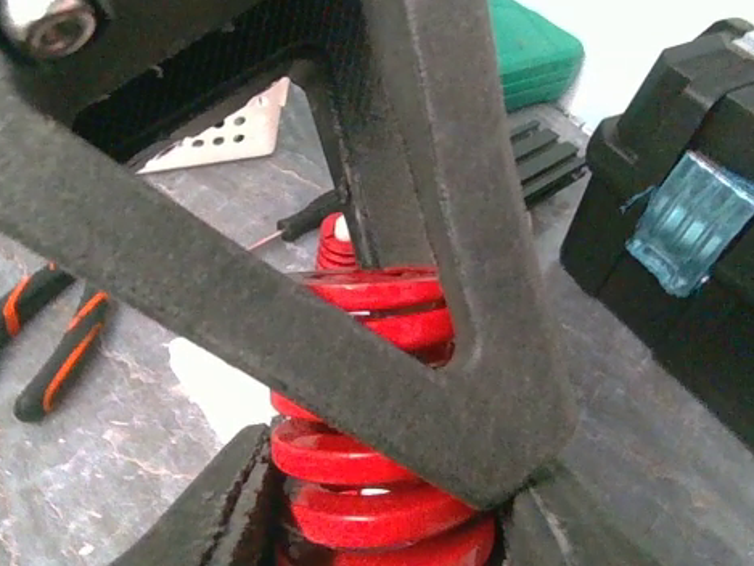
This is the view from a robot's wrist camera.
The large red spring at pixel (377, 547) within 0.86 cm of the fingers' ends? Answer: no
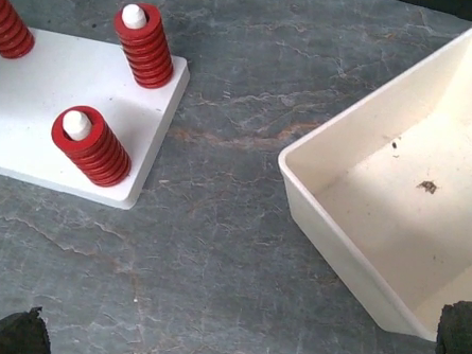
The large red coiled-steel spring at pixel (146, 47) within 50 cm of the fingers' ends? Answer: yes
